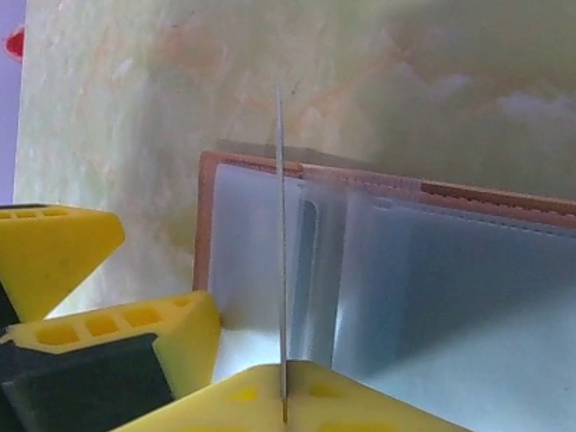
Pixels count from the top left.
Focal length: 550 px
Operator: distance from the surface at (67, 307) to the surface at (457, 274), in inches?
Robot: About 12.5 in
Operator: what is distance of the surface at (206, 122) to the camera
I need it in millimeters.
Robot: About 209 mm
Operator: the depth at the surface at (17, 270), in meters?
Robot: About 0.235 m
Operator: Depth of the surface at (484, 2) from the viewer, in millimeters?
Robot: About 111 mm
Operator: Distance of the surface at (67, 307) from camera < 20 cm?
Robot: No
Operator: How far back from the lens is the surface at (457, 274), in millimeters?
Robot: About 114 mm
